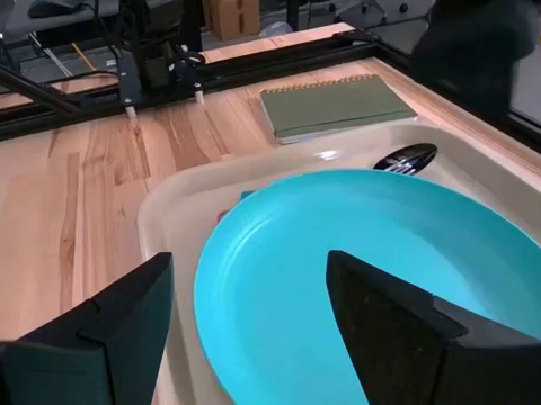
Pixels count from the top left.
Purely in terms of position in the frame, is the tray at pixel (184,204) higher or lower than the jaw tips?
In the frame, the tray at pixel (184,204) appears higher than the jaw tips.
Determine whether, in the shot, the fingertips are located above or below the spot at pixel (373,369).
In the shot, the fingertips are above the spot at pixel (373,369).
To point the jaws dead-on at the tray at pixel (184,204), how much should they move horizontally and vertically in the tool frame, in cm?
Shift 4.9cm left and 7.9cm down.
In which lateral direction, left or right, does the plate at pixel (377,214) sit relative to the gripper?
It's right for the plate at pixel (377,214).
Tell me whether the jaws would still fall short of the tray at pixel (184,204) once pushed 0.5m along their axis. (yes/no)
No
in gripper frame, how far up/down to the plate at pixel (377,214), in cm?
Go 7.0cm down.
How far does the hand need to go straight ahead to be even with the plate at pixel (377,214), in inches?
8.3in in the pointing direction.
